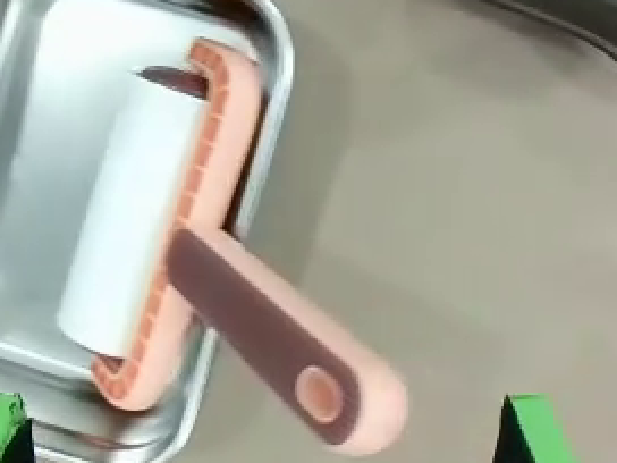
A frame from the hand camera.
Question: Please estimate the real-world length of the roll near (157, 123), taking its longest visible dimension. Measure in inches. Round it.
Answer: I'd guess 4 inches.

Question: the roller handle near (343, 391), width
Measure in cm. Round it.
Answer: Around 2 centimeters, I'd say.

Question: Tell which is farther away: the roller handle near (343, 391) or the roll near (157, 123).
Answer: The farther one is the roll.

